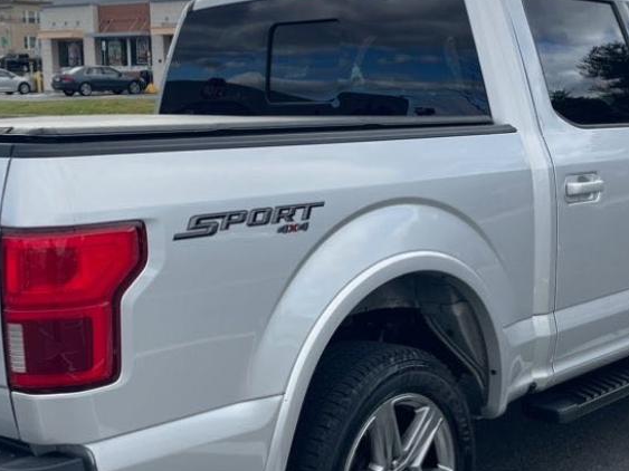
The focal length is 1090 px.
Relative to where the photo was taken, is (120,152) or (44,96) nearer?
(120,152)

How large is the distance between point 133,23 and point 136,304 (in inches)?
2377

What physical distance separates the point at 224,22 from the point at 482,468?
2.16m

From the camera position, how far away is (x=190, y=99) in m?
4.76

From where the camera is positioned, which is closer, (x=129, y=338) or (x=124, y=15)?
(x=129, y=338)

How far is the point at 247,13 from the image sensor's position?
14.8ft

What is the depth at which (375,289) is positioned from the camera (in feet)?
10.2

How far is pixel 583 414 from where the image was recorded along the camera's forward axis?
12.5 ft

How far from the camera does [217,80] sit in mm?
4662

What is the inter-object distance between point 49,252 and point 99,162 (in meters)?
0.24

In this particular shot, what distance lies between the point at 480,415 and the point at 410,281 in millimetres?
649

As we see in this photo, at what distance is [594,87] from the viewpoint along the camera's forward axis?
164 inches

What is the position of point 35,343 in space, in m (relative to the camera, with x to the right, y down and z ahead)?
(-0.62, 0.24, 2.44)

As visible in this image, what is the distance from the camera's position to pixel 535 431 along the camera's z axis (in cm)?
496

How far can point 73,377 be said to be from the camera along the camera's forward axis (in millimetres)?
2454

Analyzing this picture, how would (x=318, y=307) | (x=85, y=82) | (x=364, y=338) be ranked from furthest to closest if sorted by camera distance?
(x=85, y=82)
(x=364, y=338)
(x=318, y=307)

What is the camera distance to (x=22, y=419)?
8.14ft

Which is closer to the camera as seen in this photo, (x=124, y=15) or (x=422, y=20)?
(x=422, y=20)

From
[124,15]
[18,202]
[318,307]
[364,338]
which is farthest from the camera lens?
[124,15]

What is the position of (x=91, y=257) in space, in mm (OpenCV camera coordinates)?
(-495, 48, 2440)

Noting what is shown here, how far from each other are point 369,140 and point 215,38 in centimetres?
172

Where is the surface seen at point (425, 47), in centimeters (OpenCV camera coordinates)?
(41, -69, 395)

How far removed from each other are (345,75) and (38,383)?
210 cm
